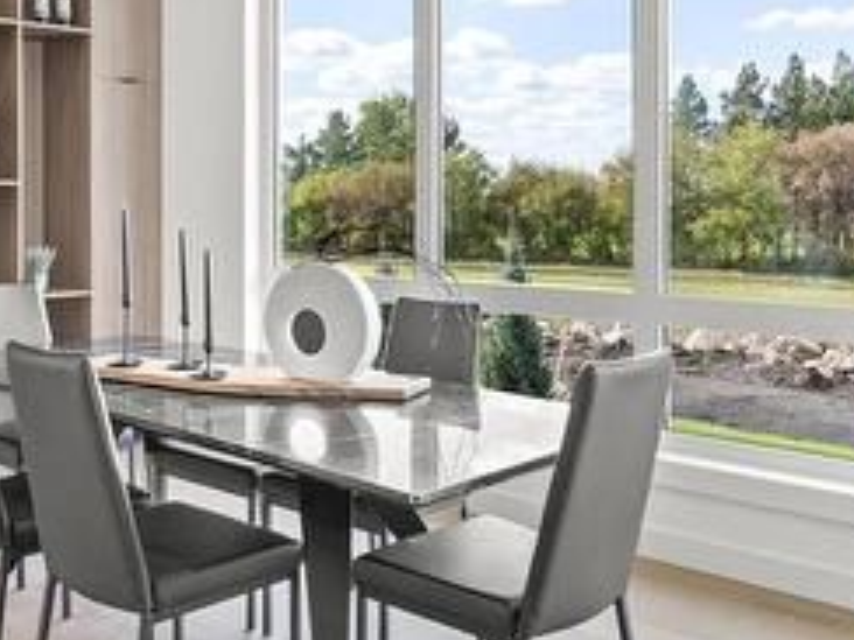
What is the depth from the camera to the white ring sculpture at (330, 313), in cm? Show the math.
Opposite edges: (322, 261), (322, 381)
Real span parallel to the image plane ≈ 29.6 cm
Span in pixels = 381 - 261 = 120 px
Focal length ≈ 1110 px
Depth = focal length × real span / span in pixels = 1110 × 29.6 / 120 = 273.8 cm
